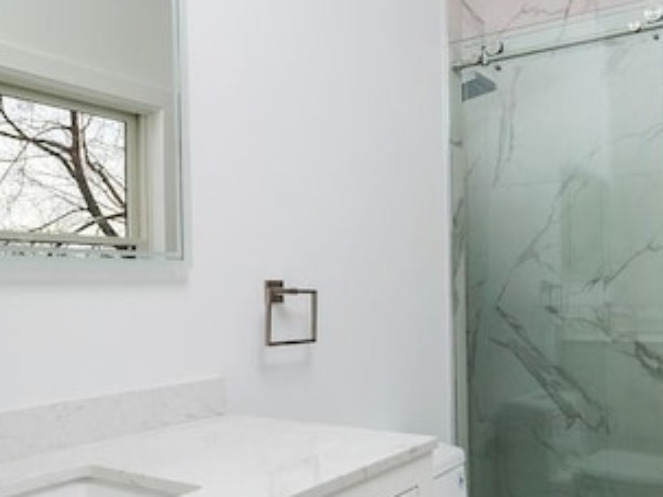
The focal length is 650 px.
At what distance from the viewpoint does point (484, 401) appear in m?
2.32

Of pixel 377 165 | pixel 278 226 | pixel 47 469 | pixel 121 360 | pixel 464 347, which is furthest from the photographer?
pixel 464 347

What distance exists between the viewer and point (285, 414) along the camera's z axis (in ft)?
5.24

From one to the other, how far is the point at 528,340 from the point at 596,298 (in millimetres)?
301

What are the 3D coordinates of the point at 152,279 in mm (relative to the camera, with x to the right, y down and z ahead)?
(-332, 64, 1350)

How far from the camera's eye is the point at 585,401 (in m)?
2.07

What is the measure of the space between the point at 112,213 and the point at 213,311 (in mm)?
288

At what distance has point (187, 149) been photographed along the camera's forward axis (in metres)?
1.41

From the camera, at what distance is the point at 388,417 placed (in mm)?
1929

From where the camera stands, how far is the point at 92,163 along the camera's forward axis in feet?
4.24

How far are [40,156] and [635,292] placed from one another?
161 centimetres

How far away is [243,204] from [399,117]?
73 centimetres

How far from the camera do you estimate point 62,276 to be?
1.23 meters

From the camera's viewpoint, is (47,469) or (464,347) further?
(464,347)

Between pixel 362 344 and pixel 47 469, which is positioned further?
pixel 362 344

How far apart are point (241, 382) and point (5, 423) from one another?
1.60 feet

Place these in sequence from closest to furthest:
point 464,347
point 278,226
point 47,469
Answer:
point 47,469 < point 278,226 < point 464,347

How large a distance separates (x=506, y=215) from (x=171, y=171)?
129 centimetres

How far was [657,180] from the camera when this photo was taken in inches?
73.4

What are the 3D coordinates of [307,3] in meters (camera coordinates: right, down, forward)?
(-0.05, -0.61, 1.73)

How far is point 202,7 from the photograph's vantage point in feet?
4.86

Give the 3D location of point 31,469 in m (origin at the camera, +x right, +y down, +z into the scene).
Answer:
(-0.43, 0.33, 1.06)

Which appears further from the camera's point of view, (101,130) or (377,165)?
(377,165)
